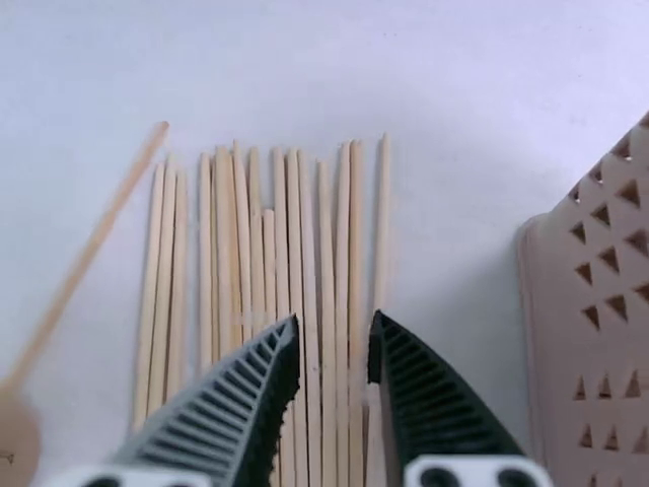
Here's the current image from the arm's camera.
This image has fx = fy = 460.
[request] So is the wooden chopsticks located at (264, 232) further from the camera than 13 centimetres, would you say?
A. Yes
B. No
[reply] A
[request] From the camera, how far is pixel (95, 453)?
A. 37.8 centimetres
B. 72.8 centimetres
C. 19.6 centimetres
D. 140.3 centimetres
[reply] C
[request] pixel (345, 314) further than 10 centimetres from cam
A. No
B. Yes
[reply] B
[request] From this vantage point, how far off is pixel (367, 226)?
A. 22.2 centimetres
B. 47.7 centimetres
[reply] A
